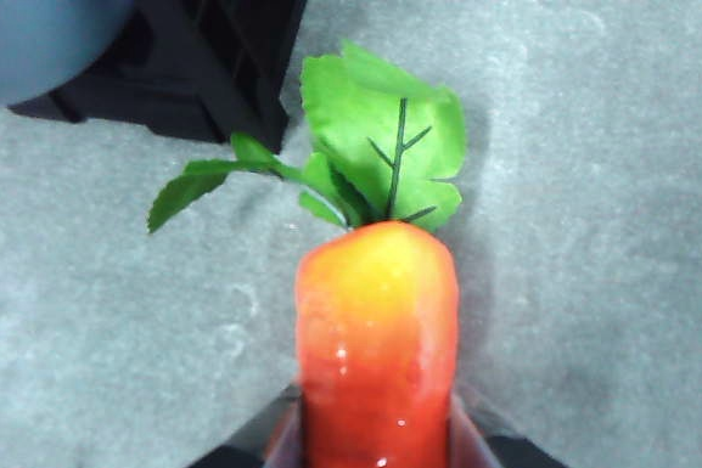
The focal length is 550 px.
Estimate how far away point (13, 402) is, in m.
0.164
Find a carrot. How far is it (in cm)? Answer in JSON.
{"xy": [376, 288], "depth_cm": 11.4}
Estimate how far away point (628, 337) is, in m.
0.143
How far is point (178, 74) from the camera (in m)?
0.155
